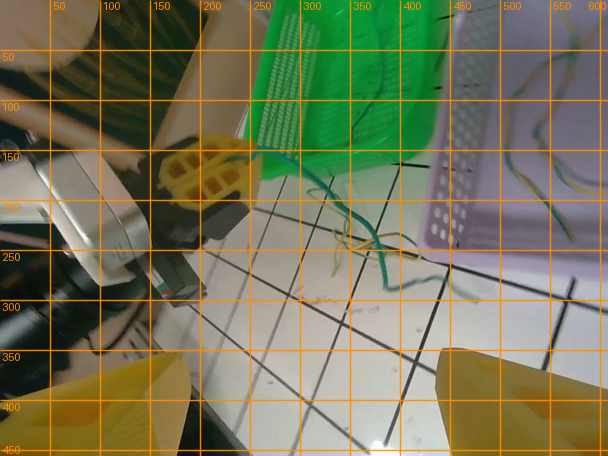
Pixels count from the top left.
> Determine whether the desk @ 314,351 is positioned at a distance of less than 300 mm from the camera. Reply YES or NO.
NO.
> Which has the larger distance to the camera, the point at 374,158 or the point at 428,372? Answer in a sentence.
The farther one is the point at 374,158.
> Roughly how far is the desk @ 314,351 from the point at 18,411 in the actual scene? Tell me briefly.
About 405 mm apart.
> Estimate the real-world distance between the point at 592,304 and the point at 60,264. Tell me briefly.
Roughly 369 mm in a straight line.
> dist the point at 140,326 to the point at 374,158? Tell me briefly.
Estimated: 612 mm.
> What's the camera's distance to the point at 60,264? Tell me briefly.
Around 214 mm.
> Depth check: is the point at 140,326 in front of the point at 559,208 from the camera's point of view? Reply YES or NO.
NO.
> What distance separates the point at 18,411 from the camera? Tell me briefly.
Maybe 64 mm.
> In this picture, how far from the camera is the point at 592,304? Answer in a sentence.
It's about 283 mm away.
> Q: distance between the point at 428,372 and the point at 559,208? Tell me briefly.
185 mm or so.
